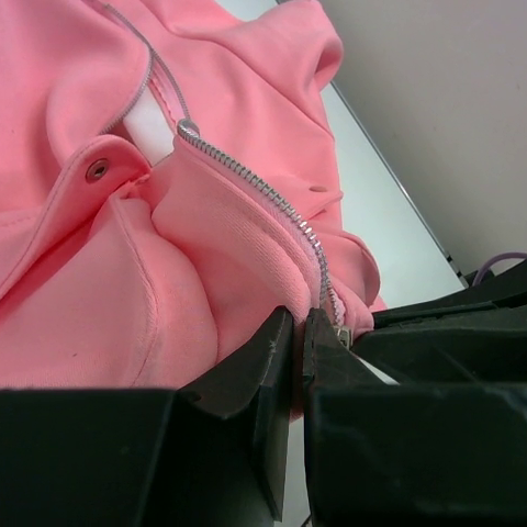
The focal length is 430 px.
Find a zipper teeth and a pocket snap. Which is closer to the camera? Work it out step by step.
Zipper teeth: pixel (264, 189), depth ~ 14.9 cm
Pocket snap: pixel (97, 169), depth ~ 19.8 cm
Compare the depths: 14.9 < 19.8
Answer: zipper teeth
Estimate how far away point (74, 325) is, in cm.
19.2
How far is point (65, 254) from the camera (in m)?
0.22
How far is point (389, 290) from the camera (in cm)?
53.4
